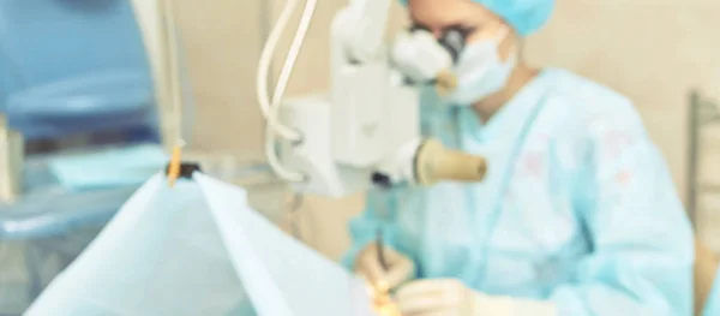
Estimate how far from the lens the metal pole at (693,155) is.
Roughly 1.95 m
